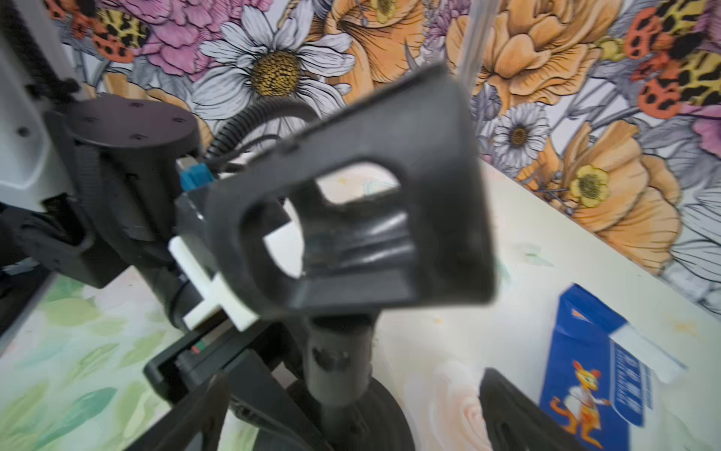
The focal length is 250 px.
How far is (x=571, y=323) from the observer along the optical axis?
0.767ft

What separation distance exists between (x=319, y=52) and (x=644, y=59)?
1.665ft

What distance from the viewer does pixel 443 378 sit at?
0.729ft

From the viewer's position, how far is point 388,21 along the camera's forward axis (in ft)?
1.705

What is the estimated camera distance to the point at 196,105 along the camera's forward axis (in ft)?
1.627

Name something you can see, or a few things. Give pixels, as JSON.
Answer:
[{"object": "pole", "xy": [335, 363]}, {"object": "clip", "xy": [351, 219]}]

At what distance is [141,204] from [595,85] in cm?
59.2

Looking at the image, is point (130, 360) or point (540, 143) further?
point (540, 143)

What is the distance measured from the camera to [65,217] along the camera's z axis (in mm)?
168

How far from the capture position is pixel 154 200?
145 millimetres

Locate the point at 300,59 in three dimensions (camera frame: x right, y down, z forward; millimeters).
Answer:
(-107, -331, 508)

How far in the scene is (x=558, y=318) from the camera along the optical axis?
239mm

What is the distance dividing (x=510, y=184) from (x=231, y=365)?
55.0 centimetres

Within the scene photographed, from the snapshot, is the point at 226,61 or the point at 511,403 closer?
the point at 511,403

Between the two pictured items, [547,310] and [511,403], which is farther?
[547,310]

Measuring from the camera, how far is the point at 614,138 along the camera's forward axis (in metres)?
0.380

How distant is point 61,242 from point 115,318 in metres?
0.108

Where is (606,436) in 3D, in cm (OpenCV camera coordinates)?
(17.1, 12.6, 17.0)
